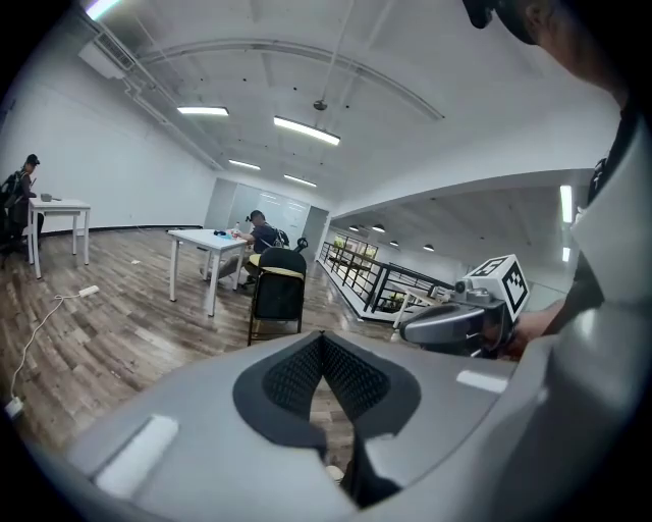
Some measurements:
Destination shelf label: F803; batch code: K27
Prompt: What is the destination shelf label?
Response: The destination shelf label is F803.

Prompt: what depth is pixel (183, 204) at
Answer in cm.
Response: It's roughly 411 cm from the lens.

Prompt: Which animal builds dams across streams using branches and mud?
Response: Beavers build dams across streams using branches and mud.

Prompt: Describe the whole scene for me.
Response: This is a large indoor room with white walls, long ceiling lights and a brown plank floor. Two people are at separate white tables in the background, and another person is close to the camera on the right, next to a device with a black-and-white marker cube. The jaws of a gripper are at the bottom of the view.

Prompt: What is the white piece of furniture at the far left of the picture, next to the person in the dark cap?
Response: It is a white table.

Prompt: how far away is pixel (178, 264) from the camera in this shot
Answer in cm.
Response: It's 205 cm away.

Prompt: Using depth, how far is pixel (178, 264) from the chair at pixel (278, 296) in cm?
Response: 218 cm

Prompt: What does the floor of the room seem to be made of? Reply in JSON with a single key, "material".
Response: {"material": "wood or wood-look planks"}

